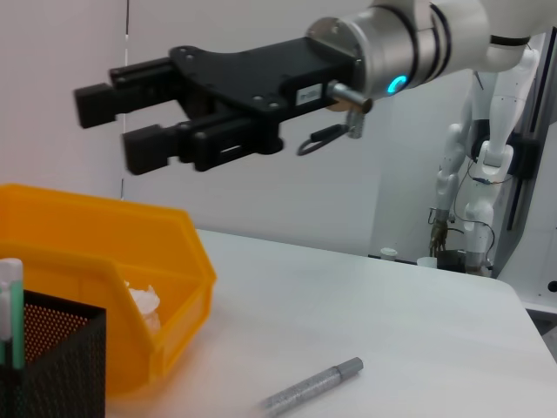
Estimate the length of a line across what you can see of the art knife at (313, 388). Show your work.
Real size ≈ 1.6 cm
Edge pixels: (308, 378), (317, 396)
Apparent size = √((317 - 308)² + (396 - 378)²) = 20 px
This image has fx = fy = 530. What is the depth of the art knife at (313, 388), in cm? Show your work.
Distance from the camera = focal length × real size / apparent size = 530 × 1.6 / 20 = 42.4 cm
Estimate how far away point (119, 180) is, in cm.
85.1
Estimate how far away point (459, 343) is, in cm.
55.2
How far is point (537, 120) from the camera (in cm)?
189.1
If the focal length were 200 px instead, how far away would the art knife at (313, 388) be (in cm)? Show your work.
Distance from the camera = focal length × real size / apparent size = 200 × 1.6 / 20 = 16.0 cm
